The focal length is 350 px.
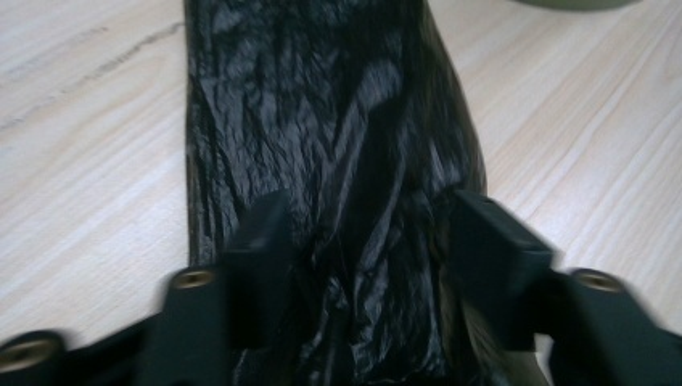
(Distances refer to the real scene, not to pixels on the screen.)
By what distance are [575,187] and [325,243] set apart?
114 millimetres

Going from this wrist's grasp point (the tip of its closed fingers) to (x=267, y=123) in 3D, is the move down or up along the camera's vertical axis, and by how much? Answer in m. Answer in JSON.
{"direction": "up", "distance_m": 0.036}

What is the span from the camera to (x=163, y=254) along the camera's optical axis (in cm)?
13.2

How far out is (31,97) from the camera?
0.515ft

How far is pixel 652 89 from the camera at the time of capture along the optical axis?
17.3 cm

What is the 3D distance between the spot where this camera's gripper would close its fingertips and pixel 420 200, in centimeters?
2.4

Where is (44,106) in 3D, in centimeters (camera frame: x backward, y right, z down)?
(-15.5, -13.3, -3.9)

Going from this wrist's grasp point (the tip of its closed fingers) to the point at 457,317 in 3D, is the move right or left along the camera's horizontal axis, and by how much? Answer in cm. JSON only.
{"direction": "right", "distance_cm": 2.5}

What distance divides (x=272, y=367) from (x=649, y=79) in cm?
21.9

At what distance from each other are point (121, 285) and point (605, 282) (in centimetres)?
14.6

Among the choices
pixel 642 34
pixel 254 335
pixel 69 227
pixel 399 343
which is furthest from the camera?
pixel 642 34

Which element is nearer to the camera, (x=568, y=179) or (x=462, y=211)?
(x=462, y=211)

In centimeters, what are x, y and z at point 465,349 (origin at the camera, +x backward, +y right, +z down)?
(-9.9, 3.5, 4.5)

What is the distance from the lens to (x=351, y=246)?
115 mm

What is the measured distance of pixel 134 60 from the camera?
167mm

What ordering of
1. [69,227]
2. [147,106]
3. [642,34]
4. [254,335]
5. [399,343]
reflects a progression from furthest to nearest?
[642,34] > [147,106] > [69,227] > [399,343] > [254,335]

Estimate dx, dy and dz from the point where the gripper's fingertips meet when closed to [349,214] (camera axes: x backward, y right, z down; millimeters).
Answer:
(-8, -7, 0)

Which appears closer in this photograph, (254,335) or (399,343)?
(254,335)

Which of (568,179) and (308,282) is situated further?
(568,179)

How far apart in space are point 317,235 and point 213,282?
0.184 ft

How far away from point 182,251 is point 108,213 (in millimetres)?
38

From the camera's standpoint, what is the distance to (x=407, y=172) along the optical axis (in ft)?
0.434

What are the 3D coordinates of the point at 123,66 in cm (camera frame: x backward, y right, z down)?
(-16.6, -10.4, -6.1)

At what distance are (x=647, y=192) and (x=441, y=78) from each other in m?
0.102

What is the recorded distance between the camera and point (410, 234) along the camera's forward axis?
12.0 cm

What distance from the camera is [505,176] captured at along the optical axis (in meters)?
0.151

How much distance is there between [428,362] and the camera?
9.7 cm
